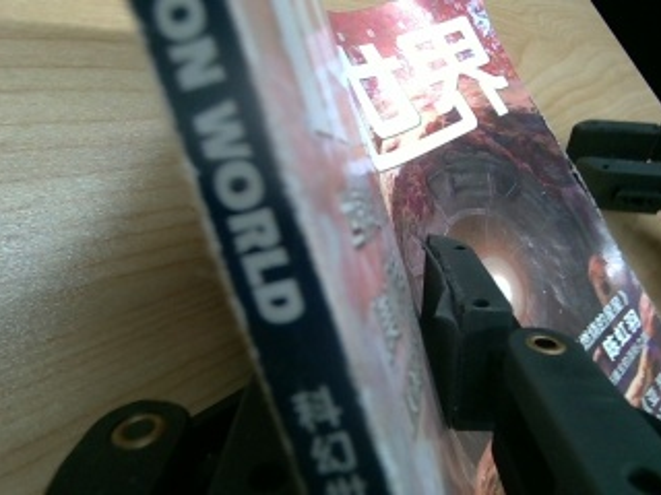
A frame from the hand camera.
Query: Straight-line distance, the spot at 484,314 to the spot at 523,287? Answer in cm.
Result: approx. 6.4 centimeters
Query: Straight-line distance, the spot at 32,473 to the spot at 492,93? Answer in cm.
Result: approx. 16.9 centimeters
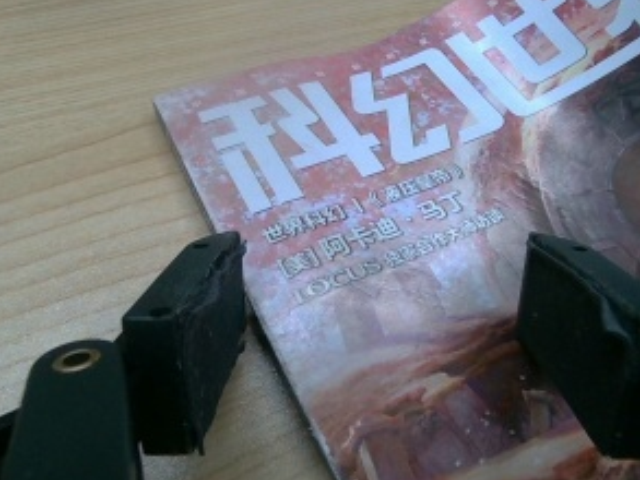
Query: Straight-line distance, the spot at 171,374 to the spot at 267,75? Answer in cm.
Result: approx. 11.7 centimeters
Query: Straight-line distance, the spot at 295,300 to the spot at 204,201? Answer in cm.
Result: approx. 4.0 centimeters
